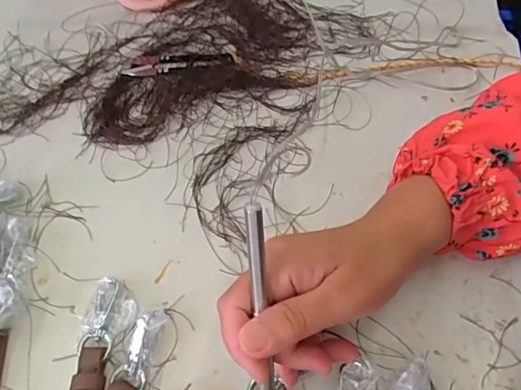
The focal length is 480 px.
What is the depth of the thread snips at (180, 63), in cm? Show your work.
Edges: (122, 71), (237, 58)
Real size ≈ 10.5 cm
Size in the image = √((237 − 122)² + (71 − 58)²) = 116 px
Distance from the camera = focal length × real size / size in the image = 480 × 10.5 / 116 = 43.4 cm
